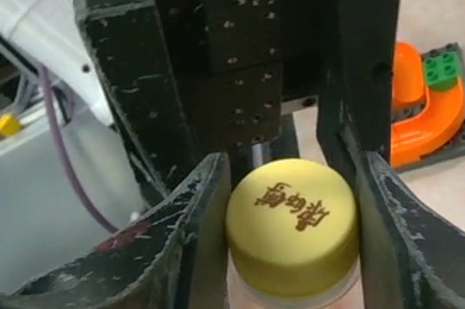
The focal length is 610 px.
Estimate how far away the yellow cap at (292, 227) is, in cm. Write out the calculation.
Actual size: about 2.9 cm
Edges: (292, 160), (292, 298)
Size in pixels = 298 - 160 = 138 px
Distance = focal length * actual size / size in pixels = 610 * 2.9 / 138 = 12.8 cm
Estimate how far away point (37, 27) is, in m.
0.474
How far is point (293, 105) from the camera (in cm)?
22.2
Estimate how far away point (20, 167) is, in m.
0.843
